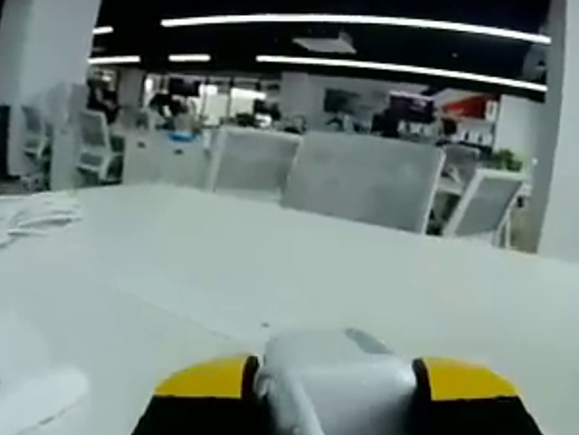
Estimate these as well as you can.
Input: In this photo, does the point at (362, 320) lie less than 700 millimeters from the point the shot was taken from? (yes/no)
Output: yes
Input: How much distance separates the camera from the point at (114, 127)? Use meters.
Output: approximately 3.66 meters
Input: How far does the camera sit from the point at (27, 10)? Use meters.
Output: approximately 3.68 meters
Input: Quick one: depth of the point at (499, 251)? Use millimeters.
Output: approximately 783 millimeters
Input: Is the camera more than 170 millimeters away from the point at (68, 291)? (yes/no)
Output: yes
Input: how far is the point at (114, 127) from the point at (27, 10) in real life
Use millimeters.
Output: approximately 2142 millimeters
